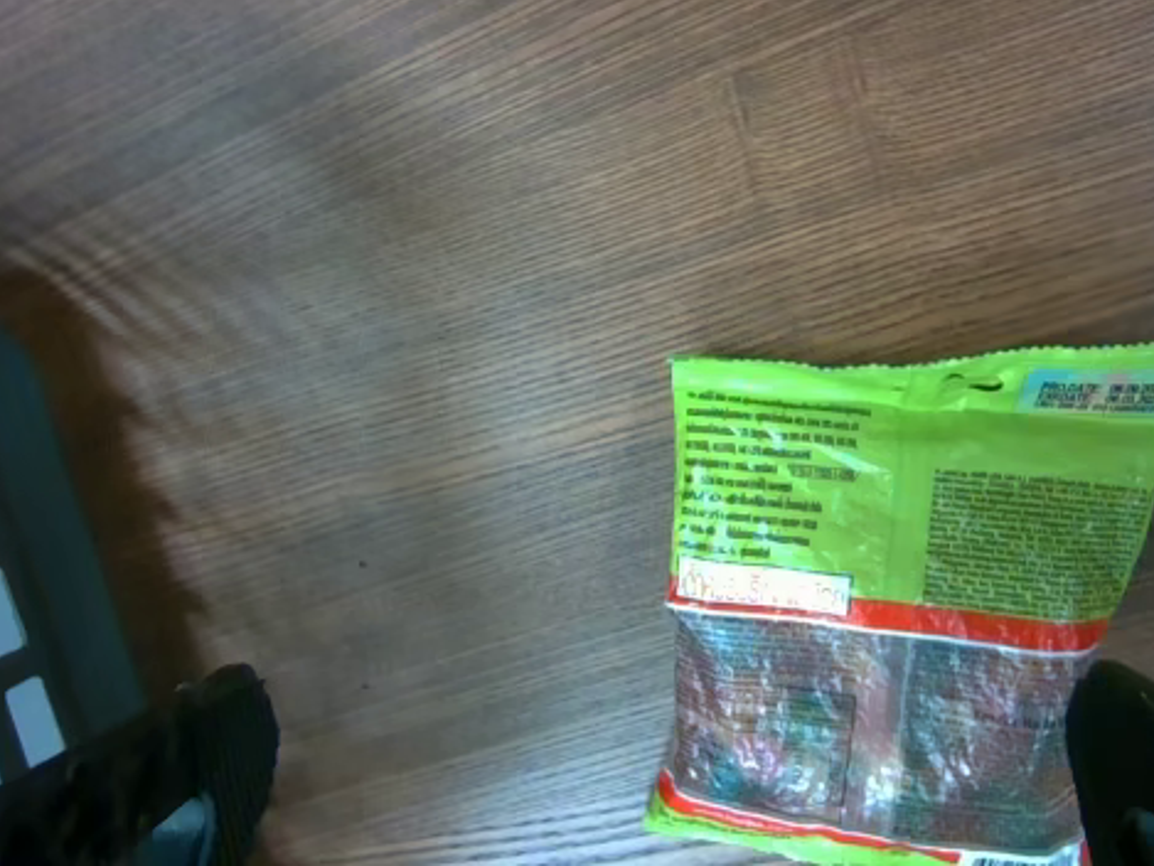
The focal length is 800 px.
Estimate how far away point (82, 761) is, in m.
0.069
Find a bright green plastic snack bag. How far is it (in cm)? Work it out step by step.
Pixel: (916, 500)
Endpoints: (670, 584), (1113, 608)
Apparent span = √((1113 − 670)² + (608 − 584)²) = 444 px
Actual span ≈ 12.3 cm
Distance from the camera = focal length × actual span ÷ apparent span = 800 × 12.3 ÷ 444 = 22.2 cm
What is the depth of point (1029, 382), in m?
0.213
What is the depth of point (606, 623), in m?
0.268
